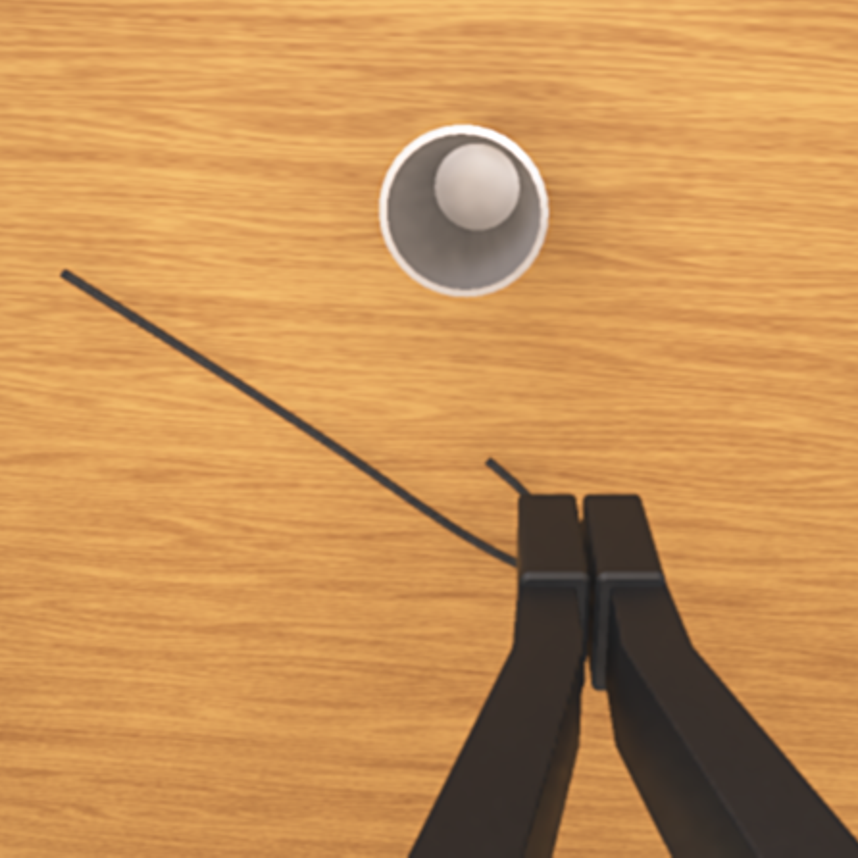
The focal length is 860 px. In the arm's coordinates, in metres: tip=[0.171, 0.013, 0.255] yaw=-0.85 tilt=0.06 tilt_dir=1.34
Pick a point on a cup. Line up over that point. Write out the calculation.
Cup: pixel (464, 210)
Spot straight below the gripper: (545, 216)
Offset right in the picture: about -0.044 m
Offset up in the picture: about -0.012 m
Picture right, in the arm's axes = (cos(yaw), sin(yaw)) = (cos(-0.85), sin(-0.85)) = (0.660, -0.751)
Picture up, in the arm's axes = (-sin(yaw), cos(yaw)) = (0.751, 0.660)
Move = offset right * picture right + offset up * picture up = -0.044 * (0.660, -0.751) + (-0.012) * (0.751, 0.660) = (-0.038, 0.025) m
New position = tip + move = (0.171, 0.013) + (-0.038, 0.025) = (0.133, 0.038) m
Length of the move = sqrt((-0.038)^2 + 0.025^2) = 0.045 m
Already lined up (within 0.02 m)? 0.045 >= 0.02, so no
